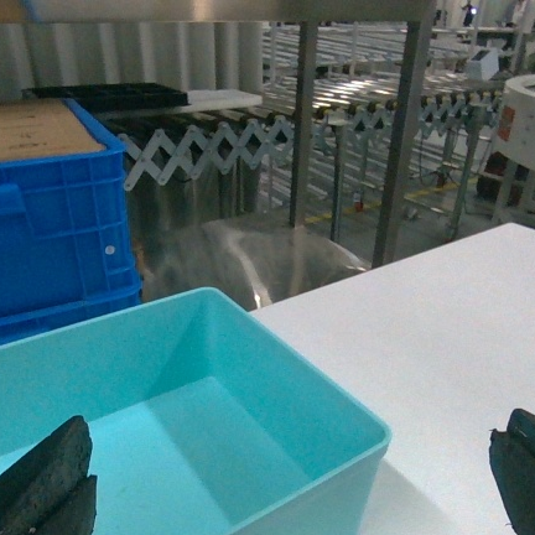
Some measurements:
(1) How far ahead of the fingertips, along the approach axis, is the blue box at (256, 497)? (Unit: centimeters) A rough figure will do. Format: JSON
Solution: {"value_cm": 18}
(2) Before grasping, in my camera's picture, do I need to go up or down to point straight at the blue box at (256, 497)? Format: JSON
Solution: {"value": "down"}
